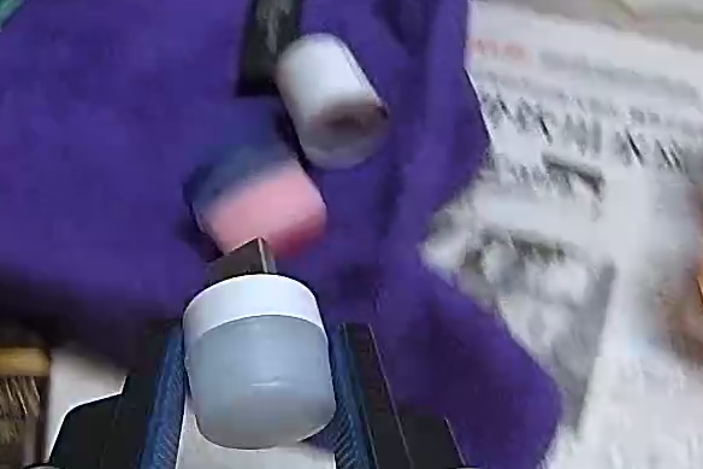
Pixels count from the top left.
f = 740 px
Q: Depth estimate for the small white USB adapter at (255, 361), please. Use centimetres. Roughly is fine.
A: The camera is 11 centimetres from the small white USB adapter at (255, 361).
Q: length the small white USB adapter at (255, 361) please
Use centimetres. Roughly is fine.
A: I make the small white USB adapter at (255, 361) about 3 centimetres.
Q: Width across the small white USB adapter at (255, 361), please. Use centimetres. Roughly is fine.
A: It measures about 2 centimetres.
